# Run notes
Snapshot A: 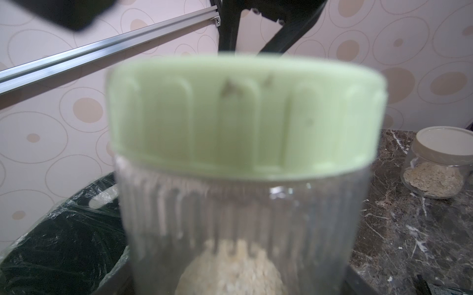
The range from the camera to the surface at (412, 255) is 27.6 centimetres.
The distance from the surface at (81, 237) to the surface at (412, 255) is 53.9 centimetres.
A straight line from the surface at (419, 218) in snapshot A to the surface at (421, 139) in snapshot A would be 14.0 centimetres long.
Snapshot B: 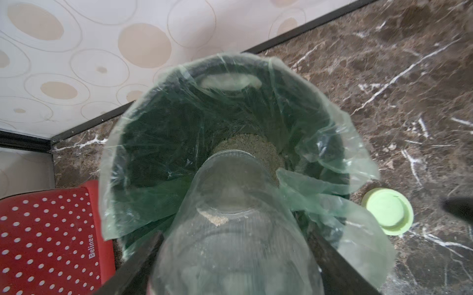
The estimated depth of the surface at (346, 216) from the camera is 10.6 centimetres.
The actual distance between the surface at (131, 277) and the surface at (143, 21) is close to 39.1 centimetres.
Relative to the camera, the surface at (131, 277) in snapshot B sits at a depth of 6.3 centimetres.
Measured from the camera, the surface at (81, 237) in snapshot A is 25.7 centimetres away.
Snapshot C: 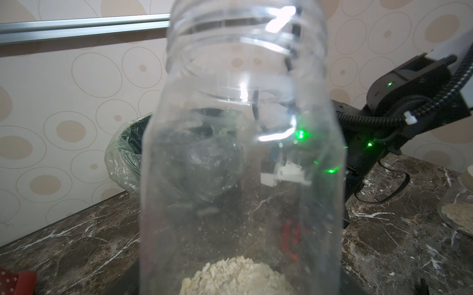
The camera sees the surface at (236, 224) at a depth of 13.7 centimetres.
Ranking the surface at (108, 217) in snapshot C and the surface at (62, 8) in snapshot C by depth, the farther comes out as the surface at (108, 217) in snapshot C.
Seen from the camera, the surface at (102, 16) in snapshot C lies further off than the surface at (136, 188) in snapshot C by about 16.0 centimetres.
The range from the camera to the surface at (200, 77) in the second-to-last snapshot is 15.8 centimetres.
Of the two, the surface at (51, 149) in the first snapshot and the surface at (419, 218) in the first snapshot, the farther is the surface at (51, 149) in the first snapshot.
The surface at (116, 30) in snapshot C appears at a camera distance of 40.0 centimetres.
